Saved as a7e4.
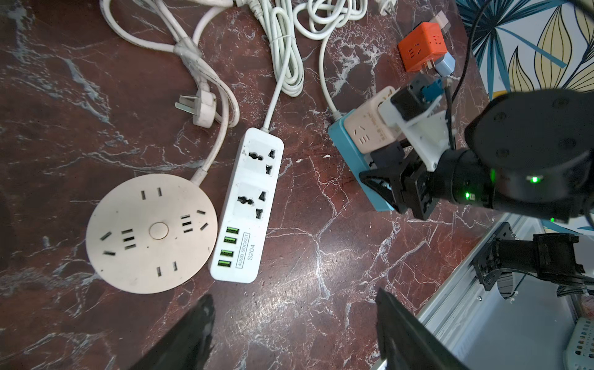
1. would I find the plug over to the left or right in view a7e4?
left
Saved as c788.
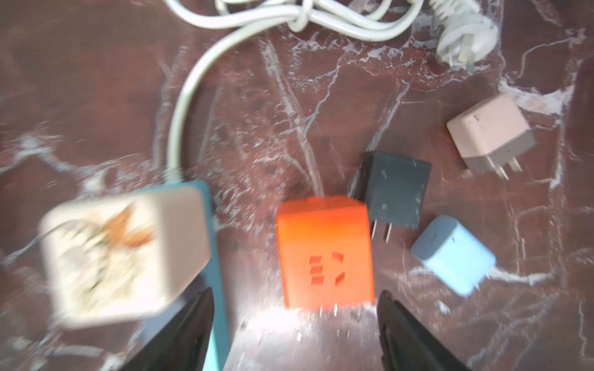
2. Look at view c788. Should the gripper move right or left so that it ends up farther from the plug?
left
